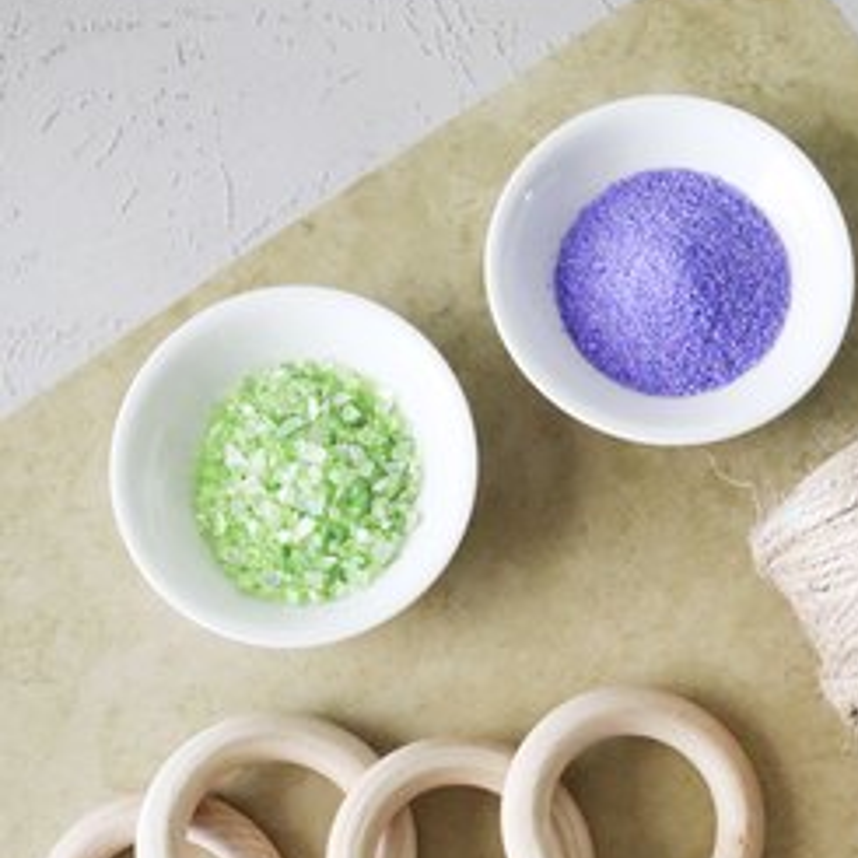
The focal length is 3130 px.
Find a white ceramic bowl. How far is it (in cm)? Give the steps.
Position in the image: (187, 418)
Endpoints: (120, 527), (453, 379)
Size in pixels = √((453 − 120)² + (527 − 379)²) = 364 px
True size ≈ 7.2 cm
Depth = focal length × true size ÷ size in pixels = 3130 × 7.2 ÷ 364 = 61.9 cm
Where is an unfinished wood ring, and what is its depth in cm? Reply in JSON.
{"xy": [180, 810], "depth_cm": 62.1}
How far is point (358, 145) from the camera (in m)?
0.65
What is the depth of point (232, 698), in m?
0.64
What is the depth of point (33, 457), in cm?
64.6
